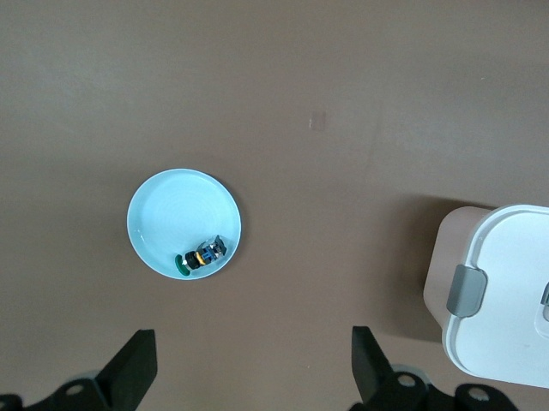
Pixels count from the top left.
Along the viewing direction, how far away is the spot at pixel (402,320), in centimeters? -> 58.9 centimeters.
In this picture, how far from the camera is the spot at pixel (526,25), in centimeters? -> 50.2 centimeters.
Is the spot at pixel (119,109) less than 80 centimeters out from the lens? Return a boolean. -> True
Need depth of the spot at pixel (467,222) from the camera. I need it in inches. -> 17.9 inches.
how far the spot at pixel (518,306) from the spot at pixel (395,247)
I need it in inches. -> 7.5 inches.
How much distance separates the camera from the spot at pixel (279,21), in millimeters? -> 503 millimeters.
